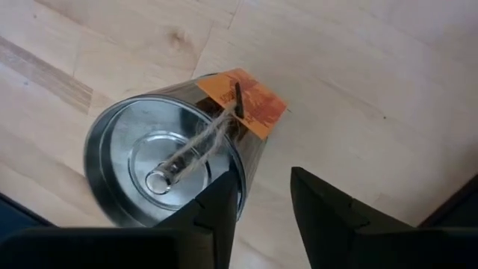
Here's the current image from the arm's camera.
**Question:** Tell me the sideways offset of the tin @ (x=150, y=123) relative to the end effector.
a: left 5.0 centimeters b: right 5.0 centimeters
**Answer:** a

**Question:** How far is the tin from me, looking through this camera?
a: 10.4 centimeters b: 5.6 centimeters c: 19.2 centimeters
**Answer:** a

